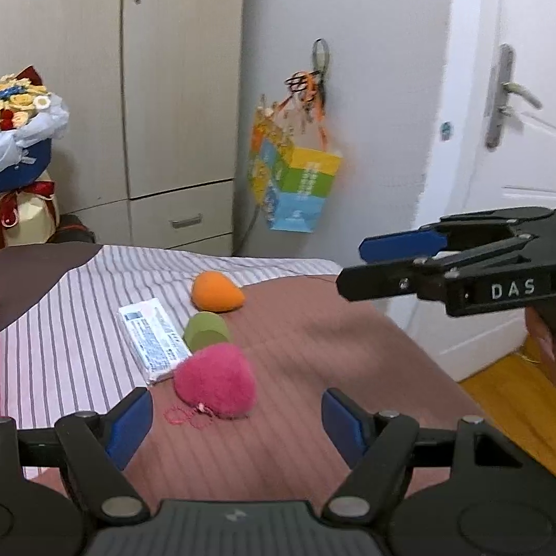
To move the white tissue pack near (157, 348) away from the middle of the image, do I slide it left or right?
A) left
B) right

A

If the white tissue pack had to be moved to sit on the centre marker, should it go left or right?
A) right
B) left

A

